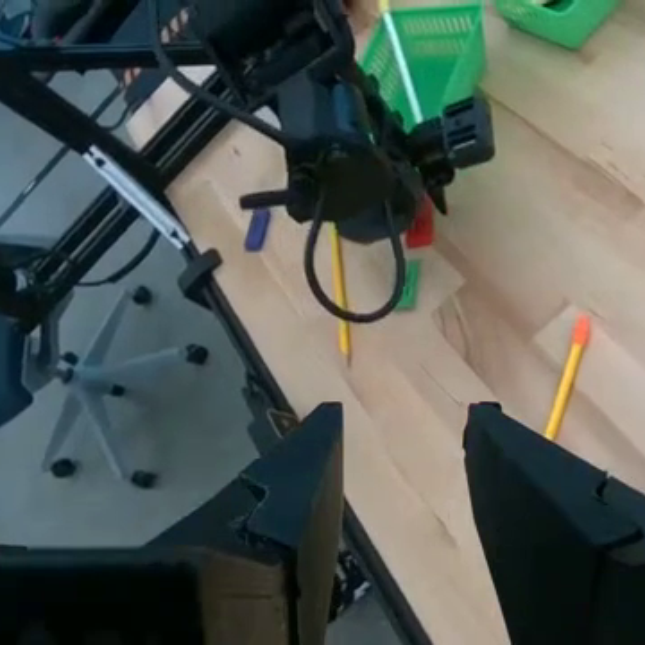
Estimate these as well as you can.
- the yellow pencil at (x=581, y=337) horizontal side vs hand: Right.
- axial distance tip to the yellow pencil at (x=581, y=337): 306 millimetres.
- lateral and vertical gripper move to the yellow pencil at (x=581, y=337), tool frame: 156 millimetres right and 103 millimetres down.
